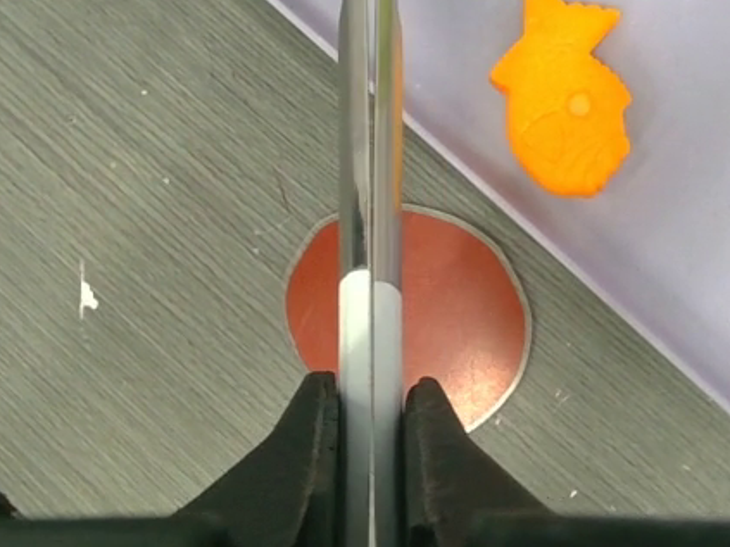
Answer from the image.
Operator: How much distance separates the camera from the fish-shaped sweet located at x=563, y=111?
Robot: 216 mm
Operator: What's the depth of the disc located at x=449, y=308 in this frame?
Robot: 252 mm
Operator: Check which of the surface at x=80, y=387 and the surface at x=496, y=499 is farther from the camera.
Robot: The surface at x=80, y=387
